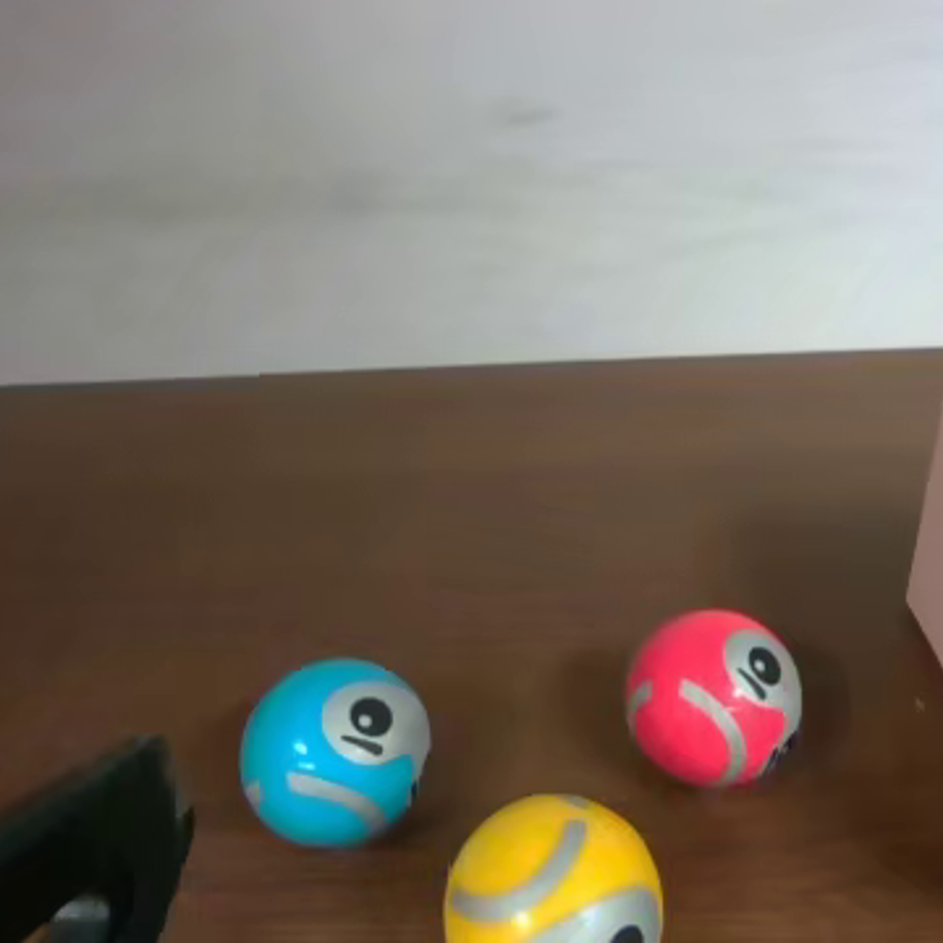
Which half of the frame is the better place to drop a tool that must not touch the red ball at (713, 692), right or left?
left

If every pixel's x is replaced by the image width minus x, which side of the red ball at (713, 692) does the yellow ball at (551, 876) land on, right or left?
right

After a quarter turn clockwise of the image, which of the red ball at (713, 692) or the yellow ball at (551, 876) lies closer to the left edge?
the yellow ball

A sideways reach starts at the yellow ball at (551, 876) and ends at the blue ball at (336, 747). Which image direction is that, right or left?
left

